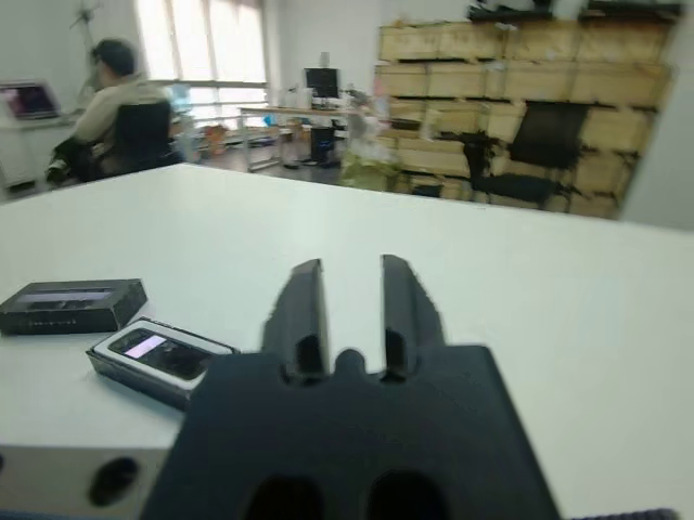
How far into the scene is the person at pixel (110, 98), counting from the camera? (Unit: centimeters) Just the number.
169.5
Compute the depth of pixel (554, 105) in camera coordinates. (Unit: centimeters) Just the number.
204.7
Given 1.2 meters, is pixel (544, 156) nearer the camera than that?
Nope
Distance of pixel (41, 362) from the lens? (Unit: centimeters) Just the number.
25.9
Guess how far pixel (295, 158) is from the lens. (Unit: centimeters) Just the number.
412.4
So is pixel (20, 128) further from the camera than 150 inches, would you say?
Nope
